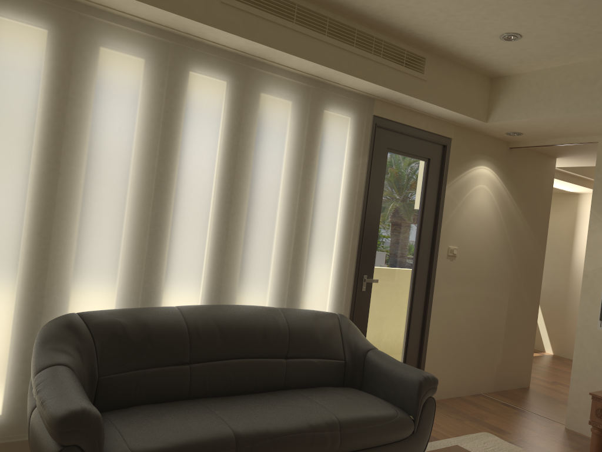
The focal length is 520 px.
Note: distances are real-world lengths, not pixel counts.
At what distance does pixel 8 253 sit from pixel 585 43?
3951 mm

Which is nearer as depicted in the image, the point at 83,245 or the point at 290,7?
the point at 83,245

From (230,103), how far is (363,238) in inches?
61.6

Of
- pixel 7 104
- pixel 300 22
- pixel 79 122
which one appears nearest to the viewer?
pixel 7 104

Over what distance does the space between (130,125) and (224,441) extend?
188 cm

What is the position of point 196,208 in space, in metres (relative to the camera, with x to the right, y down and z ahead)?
(-0.69, -0.11, 3.42)

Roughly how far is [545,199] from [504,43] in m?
2.56

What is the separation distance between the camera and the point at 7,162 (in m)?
2.79

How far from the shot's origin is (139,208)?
321 cm

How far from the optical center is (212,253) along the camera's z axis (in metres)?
3.51

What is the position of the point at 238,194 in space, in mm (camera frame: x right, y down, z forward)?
(-431, -217, 3593)

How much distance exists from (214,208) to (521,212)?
3.60 metres

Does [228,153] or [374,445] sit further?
[228,153]

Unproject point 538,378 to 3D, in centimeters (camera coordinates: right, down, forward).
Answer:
(288, 185, 633)

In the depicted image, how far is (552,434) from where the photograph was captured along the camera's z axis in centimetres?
439

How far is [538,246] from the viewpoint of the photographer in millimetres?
5807

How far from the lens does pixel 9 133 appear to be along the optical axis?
2.78 metres

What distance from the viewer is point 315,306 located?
4045mm

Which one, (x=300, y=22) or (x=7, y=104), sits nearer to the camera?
(x=7, y=104)

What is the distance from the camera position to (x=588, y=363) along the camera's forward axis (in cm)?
450

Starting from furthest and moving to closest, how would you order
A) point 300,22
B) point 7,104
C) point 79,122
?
point 300,22 > point 79,122 > point 7,104

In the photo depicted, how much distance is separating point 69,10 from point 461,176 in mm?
3572

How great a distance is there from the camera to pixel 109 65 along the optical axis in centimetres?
305
